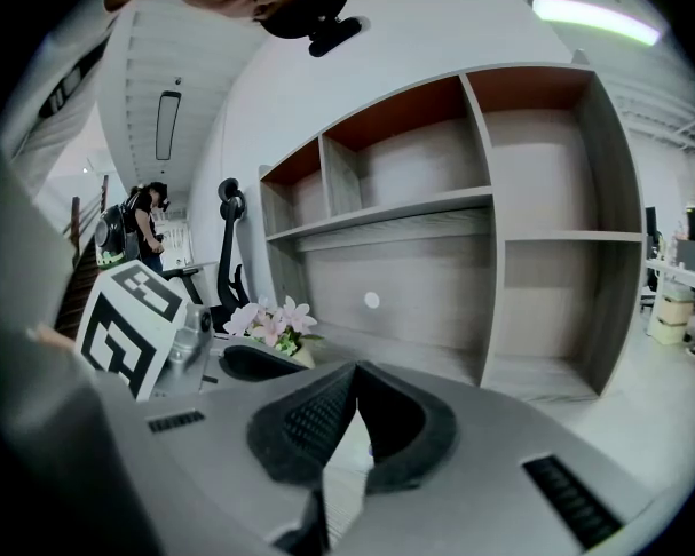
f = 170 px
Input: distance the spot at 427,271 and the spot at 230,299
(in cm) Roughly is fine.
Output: It's about 84 cm.
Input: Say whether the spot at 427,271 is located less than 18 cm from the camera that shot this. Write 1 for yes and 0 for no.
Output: 0
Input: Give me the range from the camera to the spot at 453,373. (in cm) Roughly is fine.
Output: It's about 30 cm away.
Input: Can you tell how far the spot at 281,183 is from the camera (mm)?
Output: About 573 mm.
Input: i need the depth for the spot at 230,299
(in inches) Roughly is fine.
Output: Close to 29 in.
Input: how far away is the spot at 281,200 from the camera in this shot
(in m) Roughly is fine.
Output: The camera is 0.58 m from the spot at 281,200.
